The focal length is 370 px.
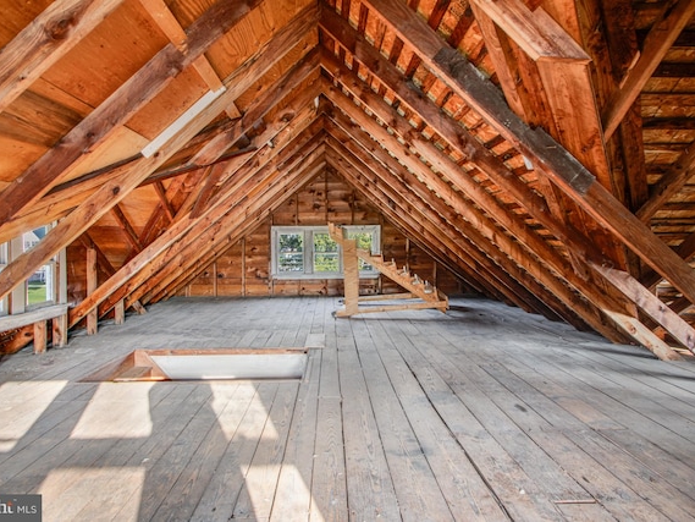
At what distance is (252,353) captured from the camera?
4.33 m

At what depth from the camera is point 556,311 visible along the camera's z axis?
5448 millimetres

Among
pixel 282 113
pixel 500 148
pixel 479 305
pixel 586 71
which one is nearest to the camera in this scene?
pixel 586 71

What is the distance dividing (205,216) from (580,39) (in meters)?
3.96

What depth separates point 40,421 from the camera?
2.50 meters

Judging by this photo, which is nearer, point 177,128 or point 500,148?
point 177,128

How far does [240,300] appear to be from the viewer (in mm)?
8356

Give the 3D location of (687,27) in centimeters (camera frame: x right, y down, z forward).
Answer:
(180, -124, 195)

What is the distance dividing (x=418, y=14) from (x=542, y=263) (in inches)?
124

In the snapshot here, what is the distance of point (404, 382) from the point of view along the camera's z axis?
3.17 m

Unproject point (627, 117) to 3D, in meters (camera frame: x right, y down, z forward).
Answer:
(1.78, -0.91, 2.35)

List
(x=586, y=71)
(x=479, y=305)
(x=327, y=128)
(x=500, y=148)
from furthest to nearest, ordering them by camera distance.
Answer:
(x=479, y=305) > (x=327, y=128) > (x=500, y=148) > (x=586, y=71)

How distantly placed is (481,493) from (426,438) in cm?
51

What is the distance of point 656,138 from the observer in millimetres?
2485

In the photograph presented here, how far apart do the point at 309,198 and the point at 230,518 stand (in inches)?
315

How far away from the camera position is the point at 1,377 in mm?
3292

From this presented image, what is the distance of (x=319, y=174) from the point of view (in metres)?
9.14

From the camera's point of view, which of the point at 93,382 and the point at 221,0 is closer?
the point at 221,0

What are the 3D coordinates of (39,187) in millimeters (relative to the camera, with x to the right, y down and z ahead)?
(-1441, -344, 1732)

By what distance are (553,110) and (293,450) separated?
2.32m

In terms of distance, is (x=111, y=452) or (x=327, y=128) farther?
(x=327, y=128)

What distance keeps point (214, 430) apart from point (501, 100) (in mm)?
2613

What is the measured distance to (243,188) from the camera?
468 centimetres
